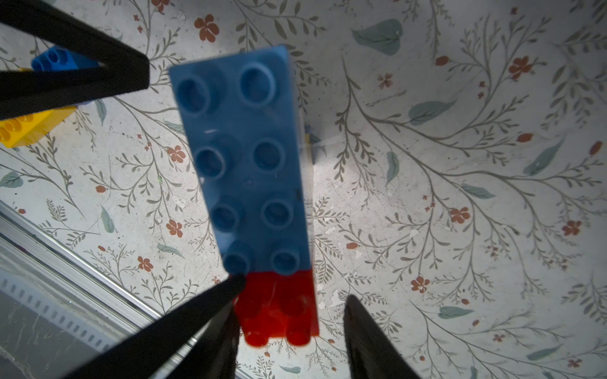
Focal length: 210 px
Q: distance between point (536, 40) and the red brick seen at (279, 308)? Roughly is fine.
0.22 m
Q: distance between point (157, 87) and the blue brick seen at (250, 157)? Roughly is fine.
0.16 m
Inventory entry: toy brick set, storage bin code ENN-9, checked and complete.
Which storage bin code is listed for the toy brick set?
ENN-9
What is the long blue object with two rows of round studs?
A toy building brick
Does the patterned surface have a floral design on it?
Yes, it is decorated with flowers, leaves and vines.
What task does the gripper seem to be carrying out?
It seems to be handling or stacking toy building bricks.
